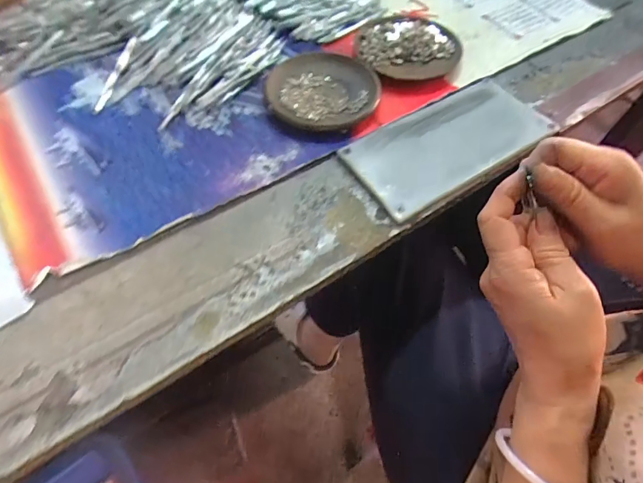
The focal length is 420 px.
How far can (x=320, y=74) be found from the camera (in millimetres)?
446

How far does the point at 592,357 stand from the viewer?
240 mm

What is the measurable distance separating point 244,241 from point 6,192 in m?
0.21

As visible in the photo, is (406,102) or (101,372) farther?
(406,102)

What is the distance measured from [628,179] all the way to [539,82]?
0.813 ft

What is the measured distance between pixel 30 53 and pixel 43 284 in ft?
0.97

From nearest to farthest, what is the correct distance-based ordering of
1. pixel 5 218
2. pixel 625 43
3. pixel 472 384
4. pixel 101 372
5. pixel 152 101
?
pixel 101 372 < pixel 5 218 < pixel 472 384 < pixel 152 101 < pixel 625 43

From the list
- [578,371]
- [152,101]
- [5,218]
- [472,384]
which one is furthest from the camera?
[152,101]

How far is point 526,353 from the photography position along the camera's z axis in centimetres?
25.3

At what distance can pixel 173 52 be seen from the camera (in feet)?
1.53

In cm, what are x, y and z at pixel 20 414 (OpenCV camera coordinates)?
(-19.4, 11.1, 26.9)

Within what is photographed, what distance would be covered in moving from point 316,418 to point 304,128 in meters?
0.68

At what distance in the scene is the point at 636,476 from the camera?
20.5cm

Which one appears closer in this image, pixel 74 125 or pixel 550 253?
pixel 550 253

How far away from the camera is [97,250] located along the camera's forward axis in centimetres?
33.1

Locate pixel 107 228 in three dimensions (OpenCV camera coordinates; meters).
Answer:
(-0.178, -0.011, 0.347)

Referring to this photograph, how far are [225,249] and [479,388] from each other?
0.872 ft

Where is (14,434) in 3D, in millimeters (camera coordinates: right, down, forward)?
(-193, 121, 262)

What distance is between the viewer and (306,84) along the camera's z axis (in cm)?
44.0

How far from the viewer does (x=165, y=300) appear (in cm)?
31.3

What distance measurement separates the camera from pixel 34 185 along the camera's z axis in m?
0.36

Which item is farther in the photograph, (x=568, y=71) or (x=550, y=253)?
(x=568, y=71)

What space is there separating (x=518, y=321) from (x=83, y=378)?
286 millimetres
